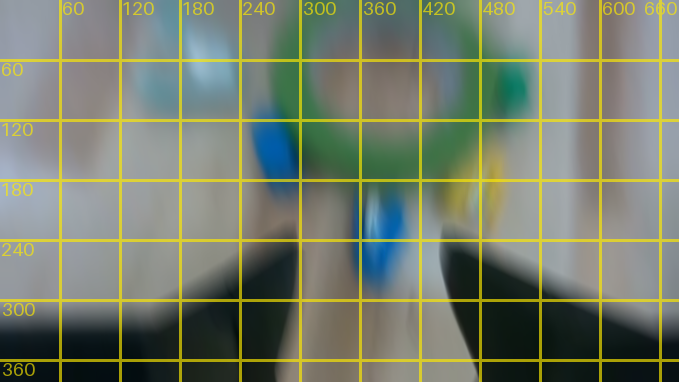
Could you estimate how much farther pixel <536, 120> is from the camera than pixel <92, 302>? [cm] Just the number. 3.3
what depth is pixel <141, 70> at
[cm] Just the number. 19.9
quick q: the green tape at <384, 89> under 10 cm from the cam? no
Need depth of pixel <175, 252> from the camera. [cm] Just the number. 17.8
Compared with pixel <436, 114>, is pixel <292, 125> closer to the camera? yes
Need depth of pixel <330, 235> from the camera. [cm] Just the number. 18.3
